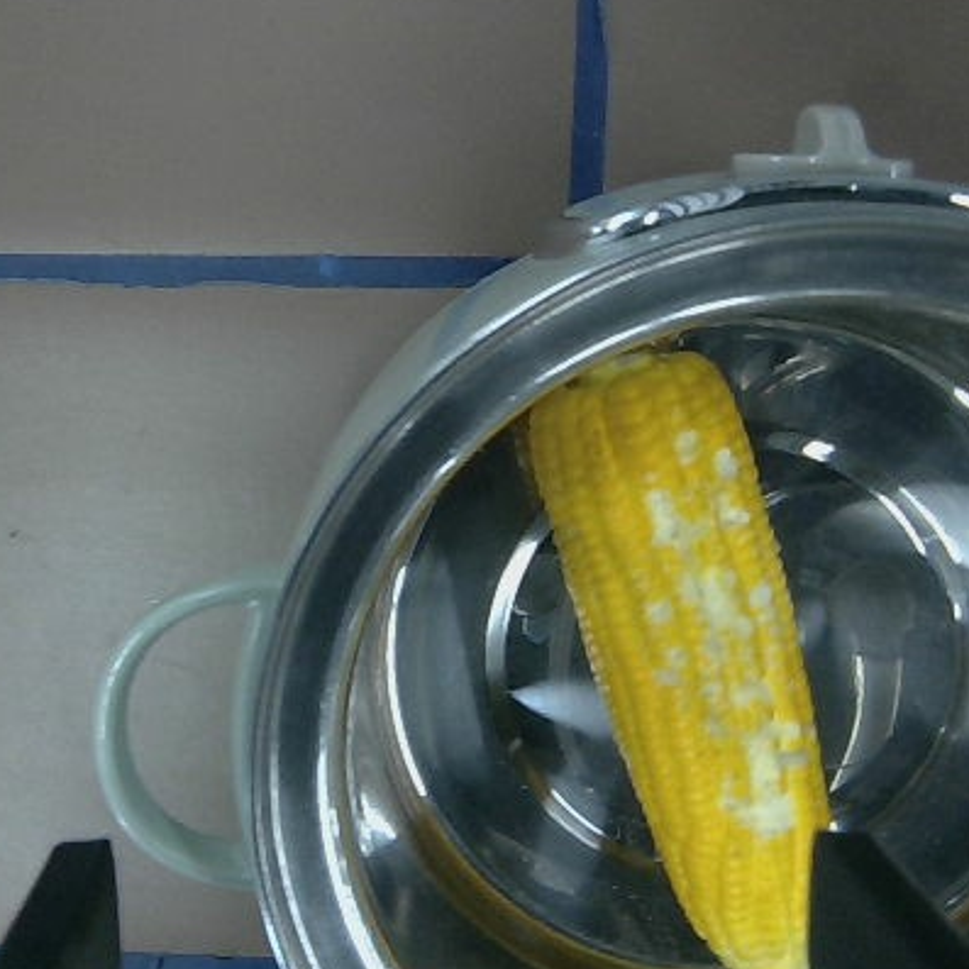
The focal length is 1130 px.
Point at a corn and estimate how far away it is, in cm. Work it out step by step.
Pixel: (643, 464)
Edges: (613, 722), (802, 666)
Span in pixels = √((802 − 613)² + (722 − 666)²) = 197 px
Actual span ≈ 5.0 cm
Depth = focal length × actual span / span in pixels = 1130 × 5.0 / 197 = 28.7 cm
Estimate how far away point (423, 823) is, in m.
0.303
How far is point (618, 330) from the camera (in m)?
0.225
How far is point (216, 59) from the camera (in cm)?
34.3
